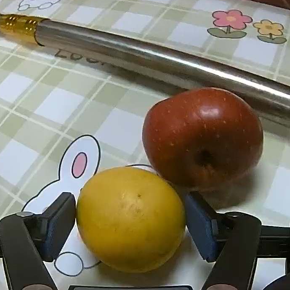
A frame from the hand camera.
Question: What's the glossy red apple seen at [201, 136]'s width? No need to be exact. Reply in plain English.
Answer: Close to 3 inches.

